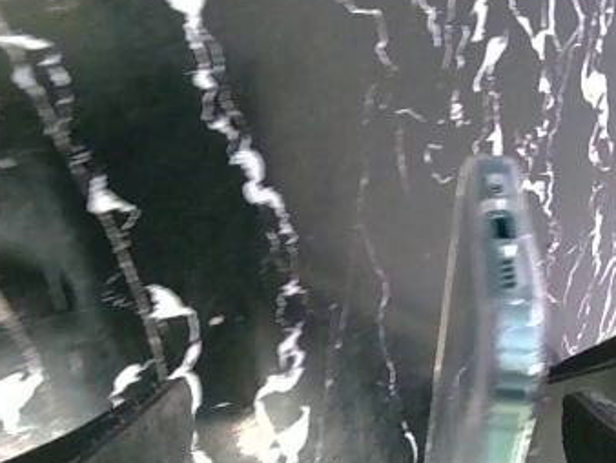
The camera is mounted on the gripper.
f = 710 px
1. the depth at pixel <71, 19>, in inches?
about 5.5 inches
2. Is pixel <117, 349> more remote from the camera than pixel <607, 460>? Yes or no?
yes
3. Which of these is closer to the viewer: pixel <361, 274> or pixel <562, 267>?
pixel <361, 274>
4. Give me the range from the camera to pixel <613, 203>. (in inches)
about 16.1 inches
